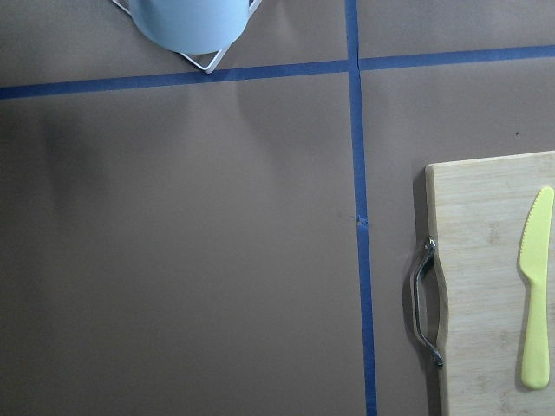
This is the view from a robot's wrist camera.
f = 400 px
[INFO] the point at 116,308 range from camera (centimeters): 36
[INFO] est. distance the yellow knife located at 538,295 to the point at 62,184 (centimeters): 42
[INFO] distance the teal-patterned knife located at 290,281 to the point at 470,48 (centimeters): Teal-patterned knife not visible.
